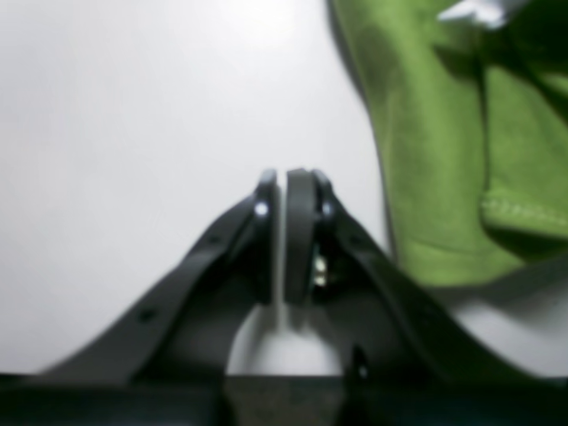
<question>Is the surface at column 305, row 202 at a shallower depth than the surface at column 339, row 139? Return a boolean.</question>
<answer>True</answer>
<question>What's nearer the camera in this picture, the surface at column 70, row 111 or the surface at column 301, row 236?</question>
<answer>The surface at column 301, row 236 is nearer the lens.</answer>
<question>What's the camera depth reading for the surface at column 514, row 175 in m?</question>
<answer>Roughly 0.116 metres.</answer>
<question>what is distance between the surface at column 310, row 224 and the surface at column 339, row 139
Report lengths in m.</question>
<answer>Roughly 0.048 metres.</answer>
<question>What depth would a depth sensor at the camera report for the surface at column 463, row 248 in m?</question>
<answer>Roughly 0.114 metres from the viewpoint.</answer>
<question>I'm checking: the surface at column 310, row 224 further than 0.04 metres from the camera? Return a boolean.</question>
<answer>True</answer>
